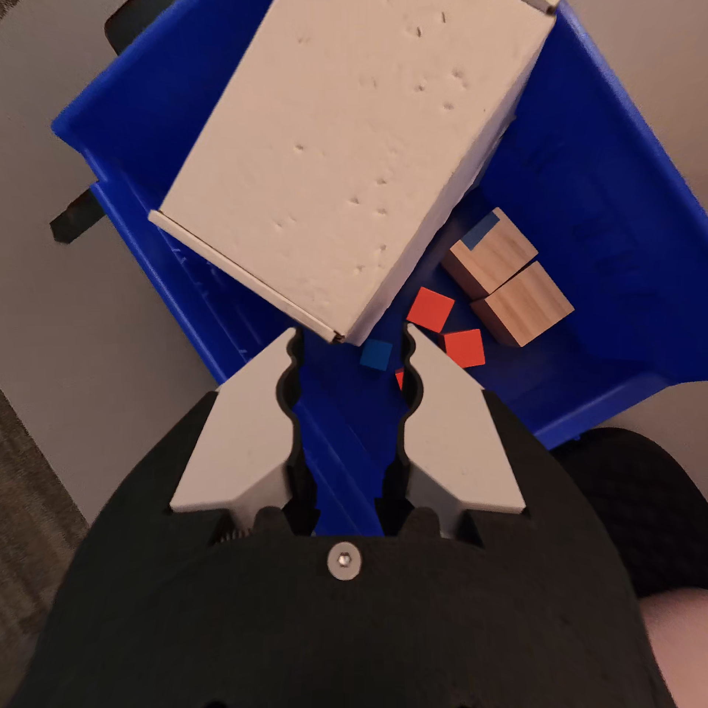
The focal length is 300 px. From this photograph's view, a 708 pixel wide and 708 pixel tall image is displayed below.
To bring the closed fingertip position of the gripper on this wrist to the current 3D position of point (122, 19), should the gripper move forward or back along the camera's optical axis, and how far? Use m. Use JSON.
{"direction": "forward", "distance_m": 0.088}

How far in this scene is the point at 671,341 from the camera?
0.514ft

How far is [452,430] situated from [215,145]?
150 millimetres

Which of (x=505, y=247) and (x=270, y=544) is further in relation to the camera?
(x=505, y=247)

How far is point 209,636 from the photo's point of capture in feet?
0.139

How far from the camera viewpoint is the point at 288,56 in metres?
0.124

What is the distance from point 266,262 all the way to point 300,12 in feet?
0.336

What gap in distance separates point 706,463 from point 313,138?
0.337 meters

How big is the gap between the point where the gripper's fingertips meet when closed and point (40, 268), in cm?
30.8

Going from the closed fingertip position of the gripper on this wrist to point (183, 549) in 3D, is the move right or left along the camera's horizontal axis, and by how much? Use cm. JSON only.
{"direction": "left", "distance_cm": 3.1}

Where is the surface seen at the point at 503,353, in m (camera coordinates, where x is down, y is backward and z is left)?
(0.000, -0.226, -0.114)

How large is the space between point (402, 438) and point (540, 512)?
0.105 ft

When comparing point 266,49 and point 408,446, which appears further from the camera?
point 266,49

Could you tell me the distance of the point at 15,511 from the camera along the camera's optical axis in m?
1.186

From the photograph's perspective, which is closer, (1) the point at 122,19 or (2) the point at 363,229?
(2) the point at 363,229

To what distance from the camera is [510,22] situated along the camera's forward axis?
11.4 centimetres

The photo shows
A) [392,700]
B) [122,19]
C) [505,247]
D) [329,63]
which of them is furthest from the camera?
[122,19]

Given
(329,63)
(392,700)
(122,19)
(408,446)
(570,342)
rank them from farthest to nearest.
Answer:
(122,19) > (570,342) > (329,63) > (408,446) > (392,700)

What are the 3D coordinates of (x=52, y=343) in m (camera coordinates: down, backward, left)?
(-0.010, -0.270, 0.274)

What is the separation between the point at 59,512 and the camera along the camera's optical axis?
116.3 cm

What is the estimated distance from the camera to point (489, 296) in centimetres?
18.8

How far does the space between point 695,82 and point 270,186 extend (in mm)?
299

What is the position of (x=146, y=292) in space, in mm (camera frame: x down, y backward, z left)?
(-53, -257, 180)

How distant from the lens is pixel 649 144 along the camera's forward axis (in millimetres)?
119

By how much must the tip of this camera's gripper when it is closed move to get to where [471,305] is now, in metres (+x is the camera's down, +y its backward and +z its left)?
(-0.021, -0.067, -0.088)

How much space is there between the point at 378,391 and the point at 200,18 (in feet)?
0.762

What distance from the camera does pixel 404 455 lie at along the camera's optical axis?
0.072 metres
